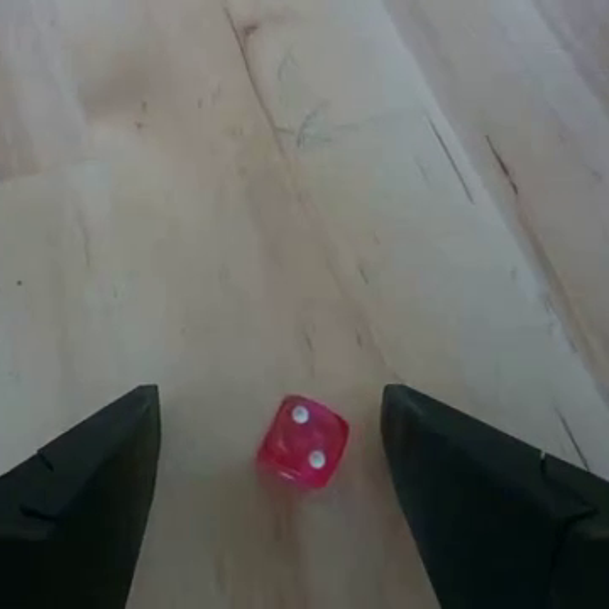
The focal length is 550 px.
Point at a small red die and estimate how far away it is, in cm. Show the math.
Location: (300, 450)
Opposite edges: (288, 477), (324, 404)
Apparent size = √((324 − 288)² + (477 − 404)²) = 81 px
Physical size ≈ 1.5 cm
Depth = focal length × physical size ÷ apparent size = 550 × 1.5 ÷ 81 = 10.2 cm
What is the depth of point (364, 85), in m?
0.145
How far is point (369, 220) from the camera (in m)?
0.130
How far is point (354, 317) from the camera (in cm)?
12.1
